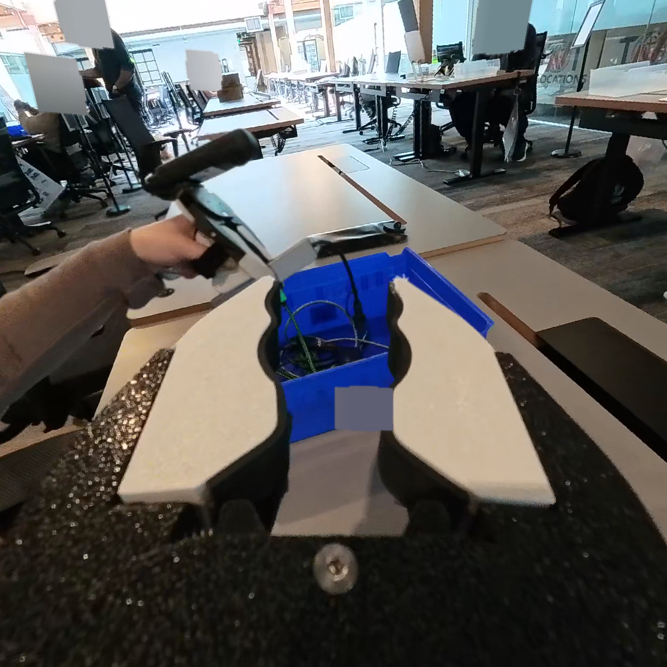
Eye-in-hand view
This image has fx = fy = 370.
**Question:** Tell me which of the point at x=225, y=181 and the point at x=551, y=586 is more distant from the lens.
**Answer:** The point at x=225, y=181

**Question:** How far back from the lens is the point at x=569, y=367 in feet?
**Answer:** 1.6 feet

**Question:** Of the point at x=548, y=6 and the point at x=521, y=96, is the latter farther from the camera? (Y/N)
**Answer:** N

